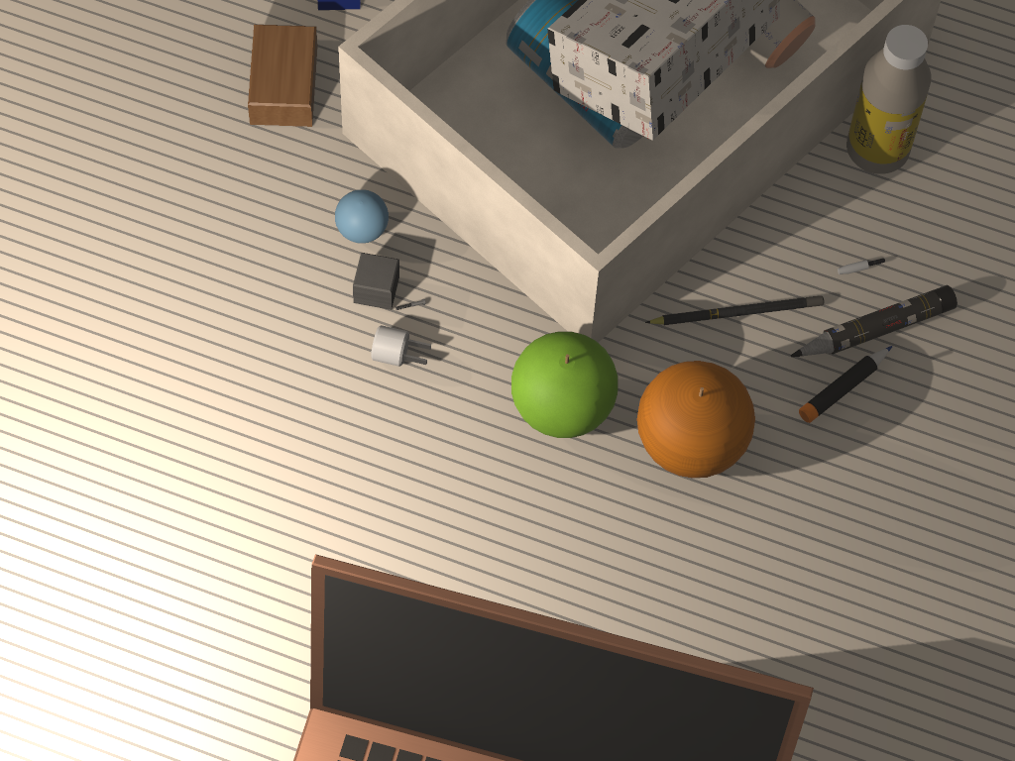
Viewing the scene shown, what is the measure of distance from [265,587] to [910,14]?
0.64 meters

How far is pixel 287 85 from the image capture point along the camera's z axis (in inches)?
85.04

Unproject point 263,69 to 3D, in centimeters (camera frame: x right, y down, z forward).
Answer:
(-18.4, -23.4, 216.6)

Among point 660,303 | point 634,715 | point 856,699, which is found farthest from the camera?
point 660,303

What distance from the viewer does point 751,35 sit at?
6.970 ft

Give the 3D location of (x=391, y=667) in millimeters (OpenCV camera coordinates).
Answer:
(-76, 188, 1879)

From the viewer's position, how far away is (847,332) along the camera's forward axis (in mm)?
2093

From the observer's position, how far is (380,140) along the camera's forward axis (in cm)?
213.1

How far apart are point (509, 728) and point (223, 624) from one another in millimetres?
228

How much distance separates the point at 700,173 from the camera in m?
2.03

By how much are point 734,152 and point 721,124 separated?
5.79 inches

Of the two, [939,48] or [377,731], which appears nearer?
[377,731]

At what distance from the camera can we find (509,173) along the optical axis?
216.3 cm

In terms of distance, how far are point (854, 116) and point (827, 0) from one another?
140 mm

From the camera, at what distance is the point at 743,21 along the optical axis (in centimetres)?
210.4

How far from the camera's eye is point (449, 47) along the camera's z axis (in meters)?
2.19

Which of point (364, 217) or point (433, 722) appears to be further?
point (364, 217)
